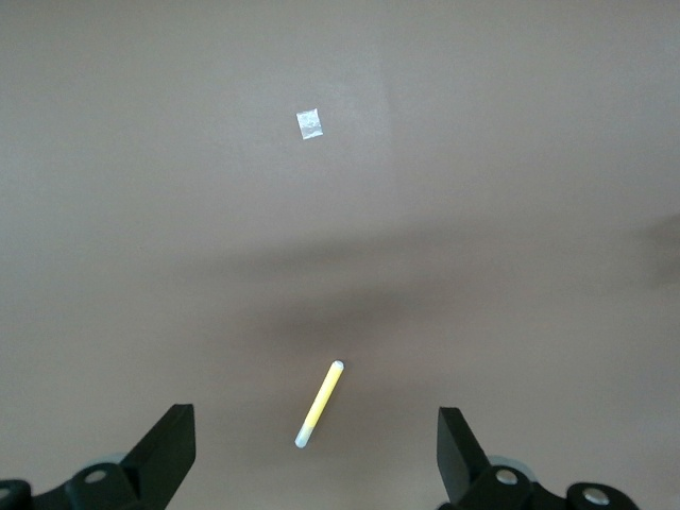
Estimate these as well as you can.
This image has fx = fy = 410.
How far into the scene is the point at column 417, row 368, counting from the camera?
54.2 centimetres.
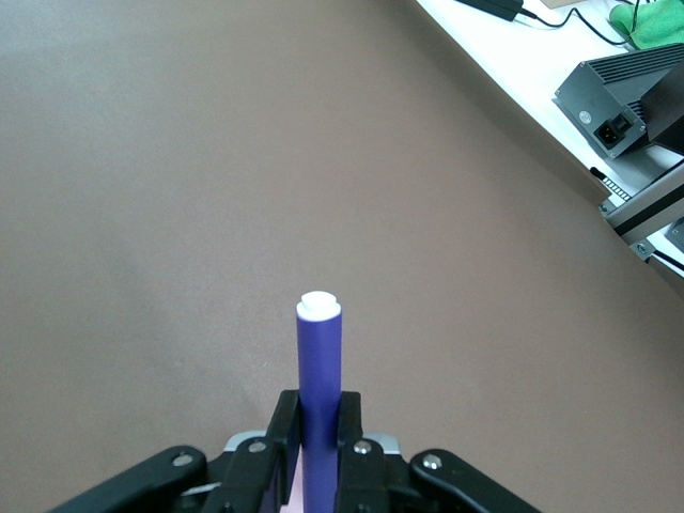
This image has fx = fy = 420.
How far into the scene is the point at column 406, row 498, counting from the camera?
10.7 centimetres.
